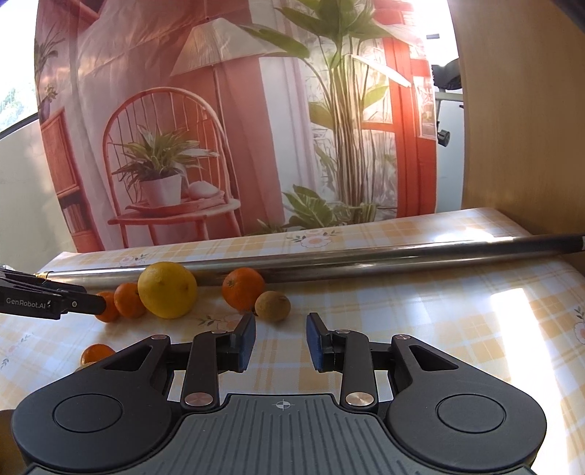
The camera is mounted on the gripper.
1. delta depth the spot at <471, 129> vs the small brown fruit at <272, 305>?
0.148 meters.
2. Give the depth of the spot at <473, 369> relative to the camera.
0.059 meters.
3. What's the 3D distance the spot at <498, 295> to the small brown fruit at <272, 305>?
0.209 meters.
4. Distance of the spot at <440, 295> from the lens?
0.214 meters.
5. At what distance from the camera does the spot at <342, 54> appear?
0.462 meters.
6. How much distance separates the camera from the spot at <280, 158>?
0.618 meters.
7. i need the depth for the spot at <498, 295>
0.192 meters.
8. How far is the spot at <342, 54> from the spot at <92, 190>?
0.826 meters.
